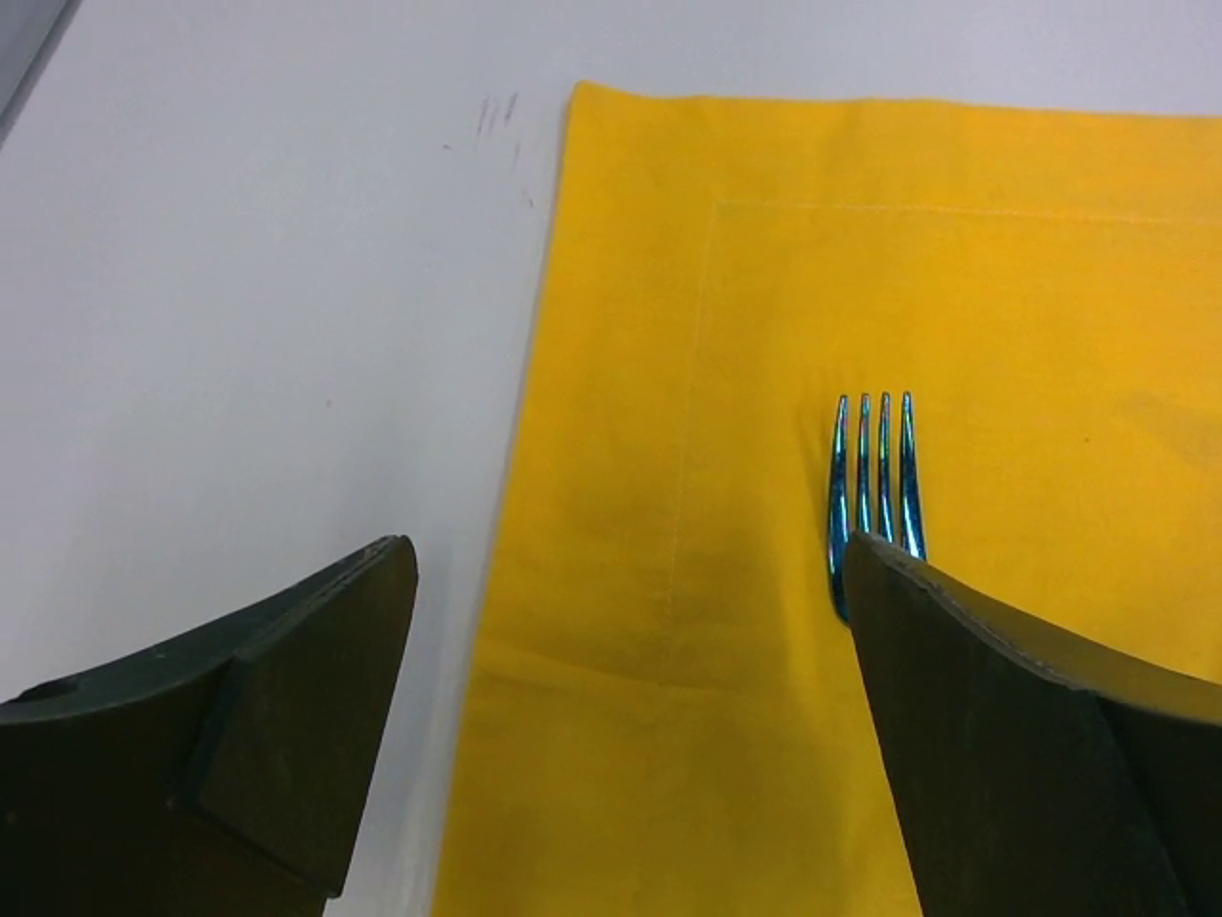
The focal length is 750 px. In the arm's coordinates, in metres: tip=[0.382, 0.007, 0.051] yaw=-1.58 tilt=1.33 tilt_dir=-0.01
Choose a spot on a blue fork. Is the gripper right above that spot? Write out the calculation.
Blue fork: at (837, 491)
Going straight down, the gripper lands at: (628, 602)
Gap right in the picture ≈ 0.053 m
Gap up in the picture ≈ 0.027 m
Picture right, in the arm's axes = (cos(yaw), sin(yaw)) = (cos(-1.58), sin(-1.58)) = (-0.009, -1.000)
Picture up, in the arm's axes = (-sin(yaw), cos(yaw)) = (1.000, -0.009)
Move = gap right × picture right + gap up × picture up = 0.053 × (-0.009, -1.000) + 0.027 × (1.000, -0.009) = (0.027, -0.053) m
Target = tip + move = (0.382, 0.007) + (0.027, -0.053) = (0.409, -0.046) m
Distance to move = √(0.027² + (-0.053)²) = 0.059 m
Lined up (within 0.02 m)? 0.059 ≥ 0.02, so no
